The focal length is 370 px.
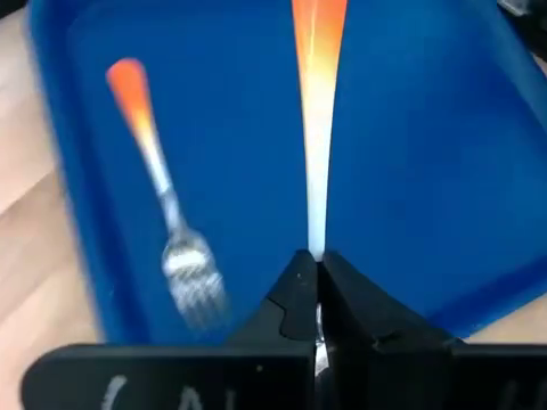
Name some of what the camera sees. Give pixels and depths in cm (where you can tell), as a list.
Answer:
- fork (166, 216): 25.0 cm
- spoon (319, 103)

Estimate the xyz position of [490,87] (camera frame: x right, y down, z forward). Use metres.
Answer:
(0.225, -0.122, 0.375)

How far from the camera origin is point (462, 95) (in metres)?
0.36

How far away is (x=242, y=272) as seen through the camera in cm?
25.3

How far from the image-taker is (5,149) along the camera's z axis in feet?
0.82

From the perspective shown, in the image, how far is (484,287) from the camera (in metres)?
0.28

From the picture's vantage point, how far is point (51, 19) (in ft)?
0.88

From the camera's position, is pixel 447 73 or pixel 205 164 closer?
pixel 205 164

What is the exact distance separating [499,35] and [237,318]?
40.4 cm

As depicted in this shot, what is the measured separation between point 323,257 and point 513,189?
313mm

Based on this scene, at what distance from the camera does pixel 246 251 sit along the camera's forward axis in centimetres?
26.0

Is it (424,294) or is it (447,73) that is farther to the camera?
(447,73)

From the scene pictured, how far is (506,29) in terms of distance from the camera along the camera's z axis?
39.2 centimetres

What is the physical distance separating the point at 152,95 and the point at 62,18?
87 mm

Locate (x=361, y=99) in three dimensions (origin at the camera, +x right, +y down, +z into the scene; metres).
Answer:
(0.079, -0.094, 0.329)

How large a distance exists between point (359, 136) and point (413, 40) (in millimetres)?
142

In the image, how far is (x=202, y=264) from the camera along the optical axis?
0.24 meters

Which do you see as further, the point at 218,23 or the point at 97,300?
the point at 218,23
